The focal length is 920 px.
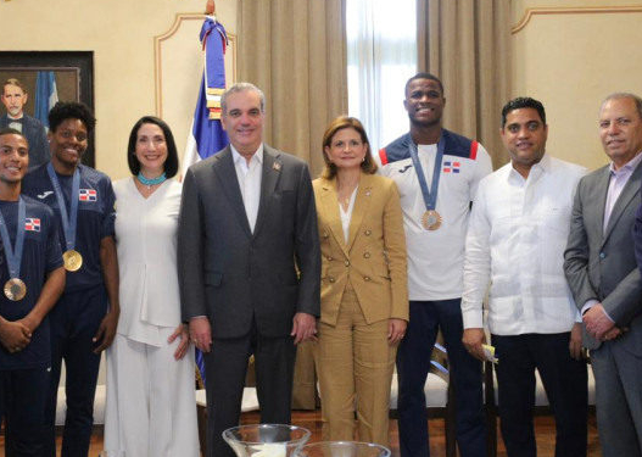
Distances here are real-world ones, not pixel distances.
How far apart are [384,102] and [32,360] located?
3470 mm

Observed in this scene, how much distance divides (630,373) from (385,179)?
1.21 m

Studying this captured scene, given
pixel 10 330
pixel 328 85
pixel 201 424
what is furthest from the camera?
pixel 328 85

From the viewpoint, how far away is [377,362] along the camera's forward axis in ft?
12.2

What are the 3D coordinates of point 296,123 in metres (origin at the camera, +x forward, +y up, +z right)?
(6.03, 0.68, -0.16)

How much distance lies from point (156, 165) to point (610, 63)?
12.1 feet

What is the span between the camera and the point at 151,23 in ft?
19.7

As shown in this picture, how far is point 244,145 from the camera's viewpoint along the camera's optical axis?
354 centimetres

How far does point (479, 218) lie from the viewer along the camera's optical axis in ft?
12.5

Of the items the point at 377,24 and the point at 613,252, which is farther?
the point at 377,24

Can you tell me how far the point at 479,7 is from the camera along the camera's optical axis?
607cm

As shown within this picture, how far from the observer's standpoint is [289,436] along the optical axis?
227 cm

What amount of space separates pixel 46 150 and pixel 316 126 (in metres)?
1.73

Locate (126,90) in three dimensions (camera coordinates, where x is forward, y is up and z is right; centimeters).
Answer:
(601, 90, -128)

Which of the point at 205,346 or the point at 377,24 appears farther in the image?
the point at 377,24

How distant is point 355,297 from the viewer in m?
3.69

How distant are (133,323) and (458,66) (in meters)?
3.29

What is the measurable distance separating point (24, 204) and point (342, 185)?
4.16 ft

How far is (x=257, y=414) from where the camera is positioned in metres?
5.77

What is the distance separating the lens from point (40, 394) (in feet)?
11.2

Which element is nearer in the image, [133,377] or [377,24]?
[133,377]

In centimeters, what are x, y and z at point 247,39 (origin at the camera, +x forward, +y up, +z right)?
(599, 122, -48)

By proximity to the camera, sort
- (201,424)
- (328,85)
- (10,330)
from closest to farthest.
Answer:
(10,330), (201,424), (328,85)
